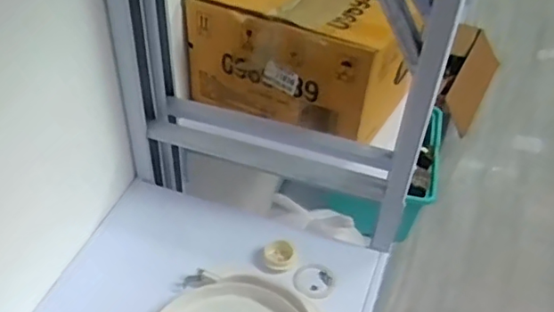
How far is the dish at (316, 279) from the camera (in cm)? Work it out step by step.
Edges: (292, 281), (334, 281)
Actual size ≈ 5.7 cm
Size in the image = 334 − 292 = 42 px
Focal length ≈ 580 px
Distance = focal length × actual size / size in the image = 580 × 5.7 / 42 = 78.7 cm
